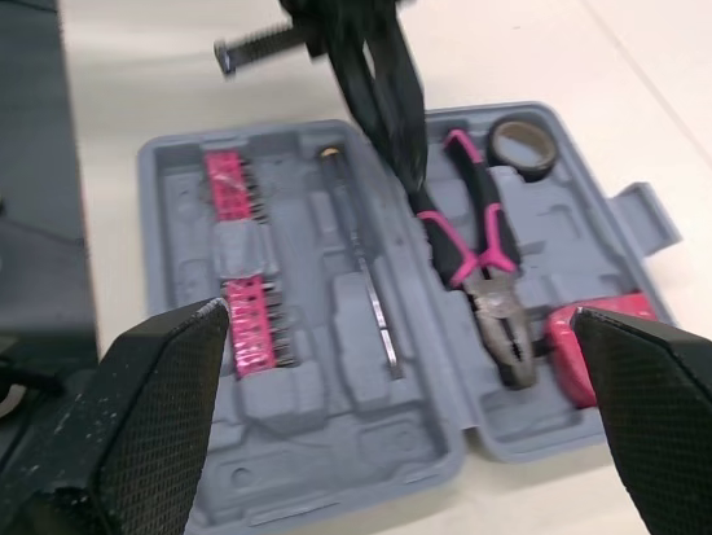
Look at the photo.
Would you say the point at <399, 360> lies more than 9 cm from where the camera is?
Yes
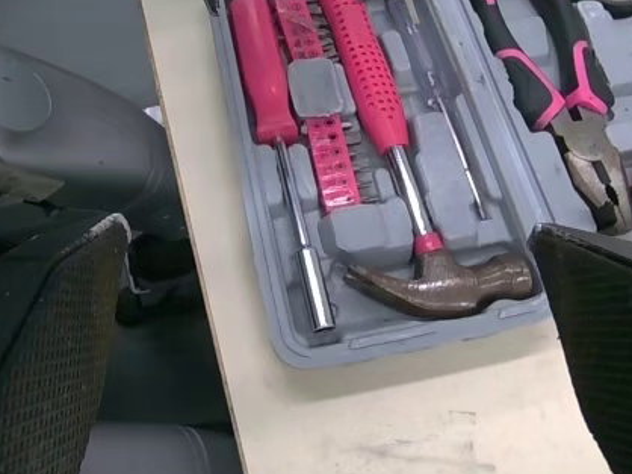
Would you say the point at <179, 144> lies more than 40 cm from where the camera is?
No
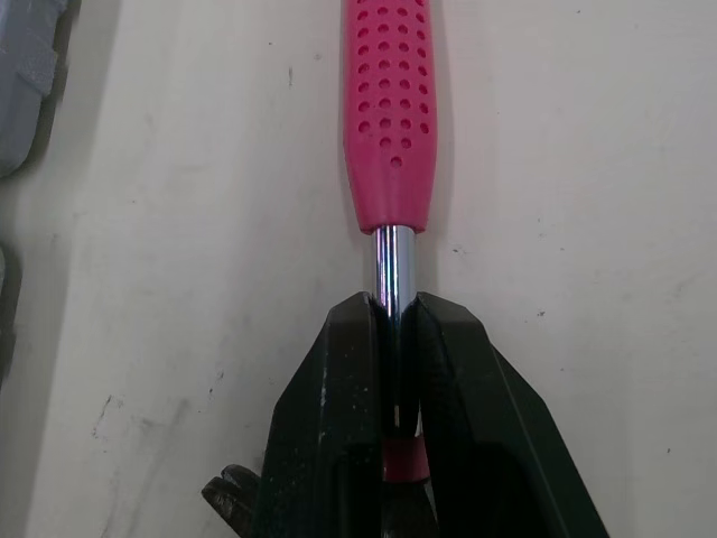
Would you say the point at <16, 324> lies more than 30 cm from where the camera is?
No
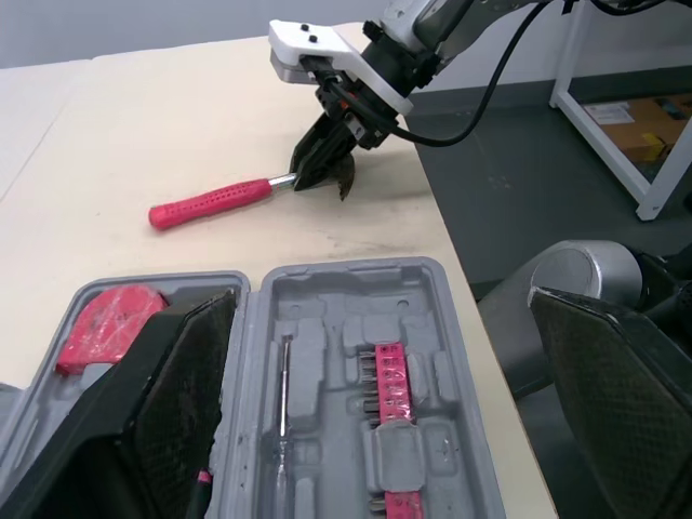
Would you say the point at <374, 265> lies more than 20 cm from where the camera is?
Yes
